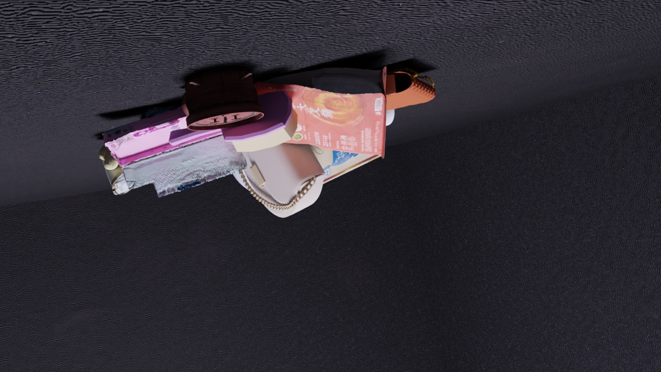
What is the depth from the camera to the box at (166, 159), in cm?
99.7
